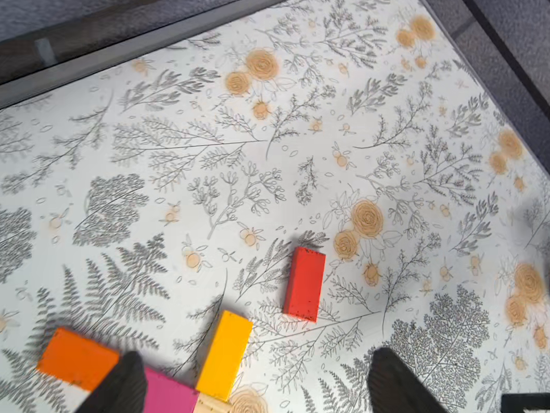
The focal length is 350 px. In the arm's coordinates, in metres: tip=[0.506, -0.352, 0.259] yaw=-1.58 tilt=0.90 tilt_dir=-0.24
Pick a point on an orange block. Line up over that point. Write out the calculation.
Orange block: at (79, 361)
Going straight down, the gripper lands at: (180, 337)
Error right in the image ≈ -0.075 m
Error up in the image ≈ -0.015 m
Image right, in the arm's axes = (cos(yaw), sin(yaw)) = (cos(-1.58), sin(-1.58)) = (-0.009, -1.000)
Image up, in the arm's axes = (-sin(yaw), cos(yaw)) = (1.000, -0.009)
Move = error right * image right + error up * image up = -0.075 * (-0.009, -1.000) + (-0.015) * (1.000, -0.009) = (-0.014, 0.075) m
New position = tip + move = (0.506, -0.352) + (-0.014, 0.075) = (0.492, -0.277) m
Distance to move = sqrt((-0.014)^2 + 0.075^2) = 0.076 m
Lined up already (within 0.02 m)? 0.076 >= 0.02, so no
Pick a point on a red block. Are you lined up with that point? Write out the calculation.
Red block: at (302, 303)
Going straight down, the gripper lands at: (180, 337)
Error right in the image ≈ 0.108 m
Error up in the image ≈ 0.026 m
Image right, in the arm's axes = (cos(yaw), sin(yaw)) = (cos(-1.58), sin(-1.58)) = (-0.009, -1.000)
Image up, in the arm's axes = (-sin(yaw), cos(yaw)) = (1.000, -0.009)
Move = error right * image right + error up * image up = 0.108 * (-0.009, -1.000) + 0.026 * (1.000, -0.009) = (0.025, -0.108) m
New position = tip + move = (0.506, -0.352) + (0.025, -0.108) = (0.531, -0.460) m
Distance to move = sqrt(0.025^2 + (-0.108)^2) = 0.111 m
Lined up (within 0.02 m)? 0.111 >= 0.02, so no
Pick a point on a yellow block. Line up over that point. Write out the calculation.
Yellow block: at (218, 374)
Going straight down, the gripper lands at: (180, 337)
Error right in the image ≈ 0.032 m
Error up in the image ≈ -0.026 m
Image right, in the arm's axes = (cos(yaw), sin(yaw)) = (cos(-1.58), sin(-1.58)) = (-0.009, -1.000)
Image up, in the arm's axes = (-sin(yaw), cos(yaw)) = (1.000, -0.009)
Move = error right * image right + error up * image up = 0.032 * (-0.009, -1.000) + (-0.026) * (1.000, -0.009) = (-0.026, -0.032) m
New position = tip + move = (0.506, -0.352) + (-0.026, -0.032) = (0.480, -0.384) m
Distance to move = sqrt((-0.026)^2 + (-0.032)^2) = 0.041 m
Lined up already (within 0.02 m)? 0.041 >= 0.02, so no
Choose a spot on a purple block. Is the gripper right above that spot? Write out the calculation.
Purple block: at (170, 400)
Going straight down, the gripper lands at: (180, 337)
Error right in the image ≈ -0.006 m
Error up in the image ≈ -0.042 m
Image right, in the arm's axes = (cos(yaw), sin(yaw)) = (cos(-1.58), sin(-1.58)) = (-0.009, -1.000)
Image up, in the arm's axes = (-sin(yaw), cos(yaw)) = (1.000, -0.009)
Move = error right * image right + error up * image up = -0.006 * (-0.009, -1.000) + (-0.042) * (1.000, -0.009) = (-0.042, 0.006) m
New position = tip + move = (0.506, -0.352) + (-0.042, 0.006) = (0.464, -0.346) m
Distance to move = sqrt((-0.042)^2 + 0.006^2) = 0.042 m
Lined up (within 0.02 m)? 0.042 >= 0.02, so no
